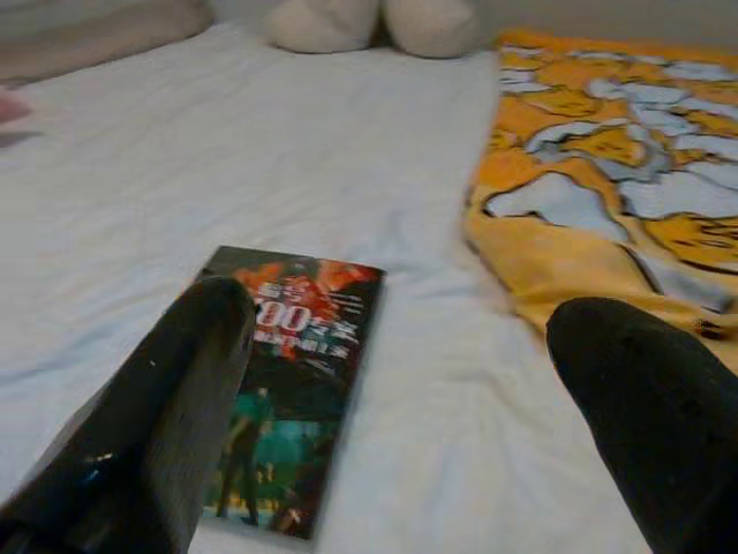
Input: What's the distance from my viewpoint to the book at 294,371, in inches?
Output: 11.8 inches
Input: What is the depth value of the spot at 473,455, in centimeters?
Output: 26.5 centimeters
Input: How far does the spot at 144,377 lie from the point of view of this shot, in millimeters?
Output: 65 millimeters
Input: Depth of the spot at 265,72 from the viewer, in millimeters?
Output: 920 millimeters
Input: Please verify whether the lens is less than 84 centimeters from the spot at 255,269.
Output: Yes
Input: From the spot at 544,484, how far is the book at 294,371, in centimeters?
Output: 15.7 centimeters
